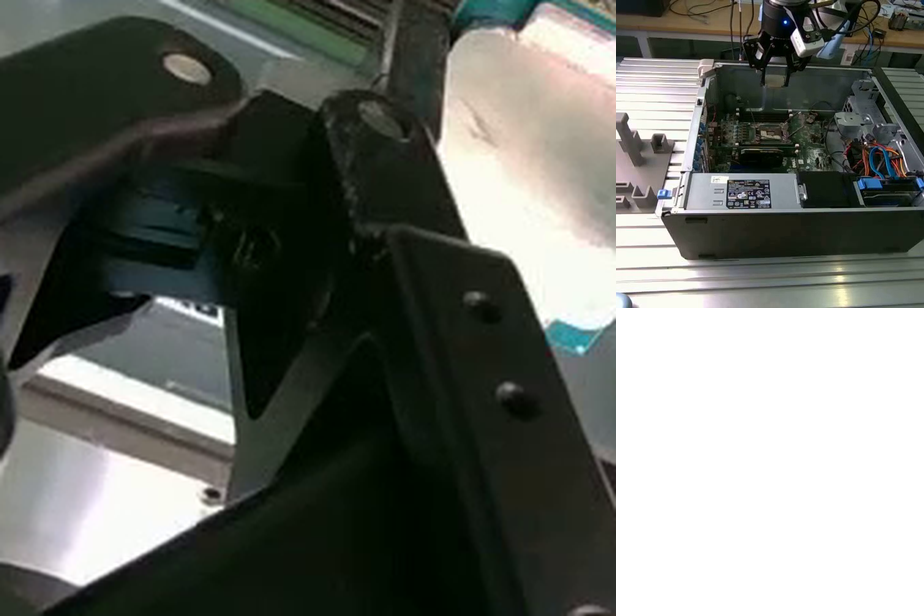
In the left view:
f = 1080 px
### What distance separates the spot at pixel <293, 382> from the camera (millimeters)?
101 mm

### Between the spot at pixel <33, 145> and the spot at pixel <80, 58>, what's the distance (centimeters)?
1.5 cm

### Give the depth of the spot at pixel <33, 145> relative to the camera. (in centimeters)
8.8 cm

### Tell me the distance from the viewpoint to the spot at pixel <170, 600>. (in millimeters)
66 mm

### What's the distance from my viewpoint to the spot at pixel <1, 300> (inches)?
3.5 in

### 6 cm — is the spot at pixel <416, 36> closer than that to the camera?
nope

